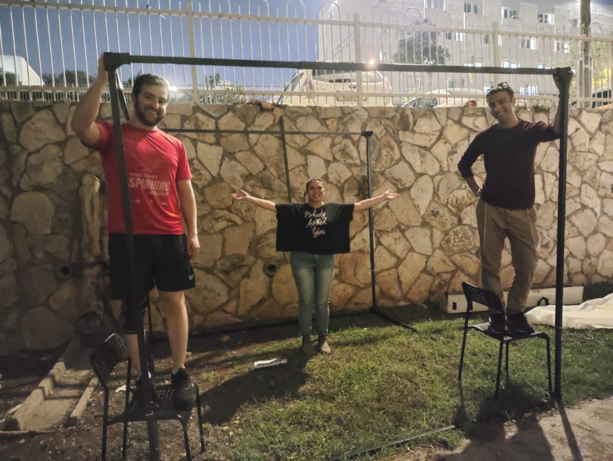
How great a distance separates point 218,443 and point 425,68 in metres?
2.43

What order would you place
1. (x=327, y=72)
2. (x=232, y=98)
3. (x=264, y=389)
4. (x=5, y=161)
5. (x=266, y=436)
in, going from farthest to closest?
(x=327, y=72) > (x=232, y=98) > (x=5, y=161) > (x=264, y=389) > (x=266, y=436)

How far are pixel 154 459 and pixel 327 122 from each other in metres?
3.44

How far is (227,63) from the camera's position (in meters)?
1.96

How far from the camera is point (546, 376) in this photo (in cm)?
284

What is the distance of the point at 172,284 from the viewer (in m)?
2.05

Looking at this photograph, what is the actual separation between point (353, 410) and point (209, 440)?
2.85 ft

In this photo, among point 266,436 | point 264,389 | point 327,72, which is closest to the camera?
point 266,436

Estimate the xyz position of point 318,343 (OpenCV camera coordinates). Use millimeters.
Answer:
(100, 965, 3418)

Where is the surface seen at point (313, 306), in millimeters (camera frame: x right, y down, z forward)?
(67, 686, 3615)

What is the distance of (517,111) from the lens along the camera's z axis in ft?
15.9

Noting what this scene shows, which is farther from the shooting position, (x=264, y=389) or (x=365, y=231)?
(x=365, y=231)

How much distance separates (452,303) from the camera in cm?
443

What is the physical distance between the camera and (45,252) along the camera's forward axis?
3611 mm

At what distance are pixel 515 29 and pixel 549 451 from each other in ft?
16.2

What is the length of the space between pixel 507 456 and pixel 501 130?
6.66 ft

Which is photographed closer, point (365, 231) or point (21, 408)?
point (21, 408)

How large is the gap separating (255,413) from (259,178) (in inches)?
91.5

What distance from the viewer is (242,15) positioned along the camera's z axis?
4.16m

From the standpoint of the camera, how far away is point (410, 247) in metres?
4.62

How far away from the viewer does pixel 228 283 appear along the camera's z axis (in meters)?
4.06

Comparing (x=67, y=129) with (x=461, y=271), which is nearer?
(x=67, y=129)

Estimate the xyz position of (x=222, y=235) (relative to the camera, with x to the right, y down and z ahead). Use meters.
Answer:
(-0.84, 0.05, 4.03)
